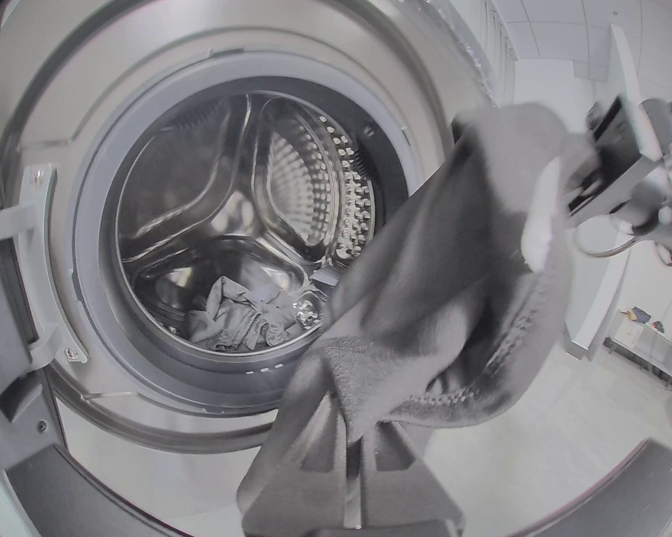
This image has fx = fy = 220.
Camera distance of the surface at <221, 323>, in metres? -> 0.294 metres.
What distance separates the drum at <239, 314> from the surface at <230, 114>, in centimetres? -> 35.9 centimetres.
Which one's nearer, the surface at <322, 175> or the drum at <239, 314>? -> The drum at <239, 314>.
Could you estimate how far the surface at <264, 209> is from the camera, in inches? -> 16.2 inches.
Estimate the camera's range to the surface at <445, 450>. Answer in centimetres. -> 43.0 centimetres.
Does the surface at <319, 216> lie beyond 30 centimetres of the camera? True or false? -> True.
